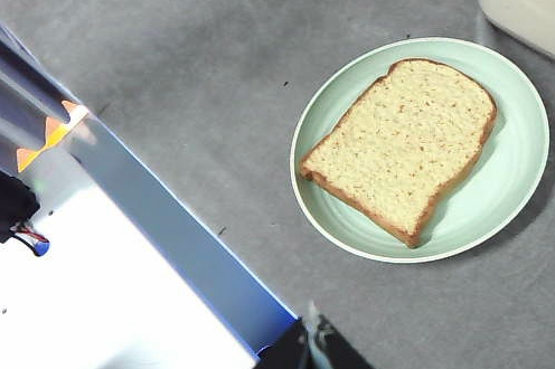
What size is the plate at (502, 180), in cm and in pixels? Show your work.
True size ≈ 19.7 cm
Opposite edges: (291, 150), (547, 150)
Size in the image = 547 − 291 = 256 px
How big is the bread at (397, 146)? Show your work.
True size ≈ 14.2 cm
Opposite edges: (356, 208), (452, 68)
Size in the image = √((452 − 356)² + (208 − 68)²) = 170 px
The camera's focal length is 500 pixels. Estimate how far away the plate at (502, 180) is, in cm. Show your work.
Depth = focal length × true size / size in the image = 500 × 19.7 / 256 = 38.5 cm
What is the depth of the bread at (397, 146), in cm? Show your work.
Depth = focal length × true size / size in the image = 500 × 14.2 / 170 = 41.8 cm
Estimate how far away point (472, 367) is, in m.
0.348
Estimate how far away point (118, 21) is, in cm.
59.2
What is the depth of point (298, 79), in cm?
48.4
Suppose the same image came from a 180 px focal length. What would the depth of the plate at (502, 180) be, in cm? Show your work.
Depth = focal length × true size / size in the image = 180 × 19.7 / 256 = 13.9 cm
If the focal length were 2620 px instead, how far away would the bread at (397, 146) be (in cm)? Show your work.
Depth = focal length × true size / size in the image = 2620 × 14.2 / 170 = 218.8 cm
